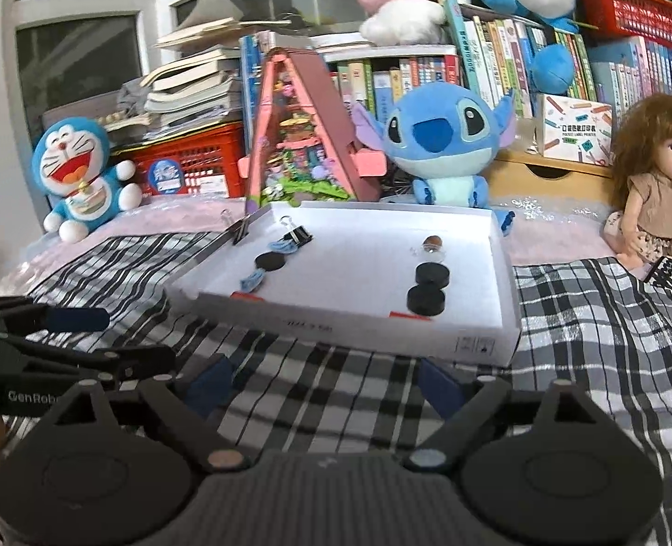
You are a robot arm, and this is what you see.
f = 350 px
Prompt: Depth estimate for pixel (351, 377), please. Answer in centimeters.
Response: 23.2cm.

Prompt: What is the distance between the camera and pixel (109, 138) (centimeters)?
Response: 58.9cm.

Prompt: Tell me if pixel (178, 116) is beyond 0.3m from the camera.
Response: Yes.

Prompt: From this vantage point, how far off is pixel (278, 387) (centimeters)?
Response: 23.0cm.

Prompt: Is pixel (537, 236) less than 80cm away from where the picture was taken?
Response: Yes.

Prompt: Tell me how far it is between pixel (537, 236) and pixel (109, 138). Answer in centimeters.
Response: 81.2cm.

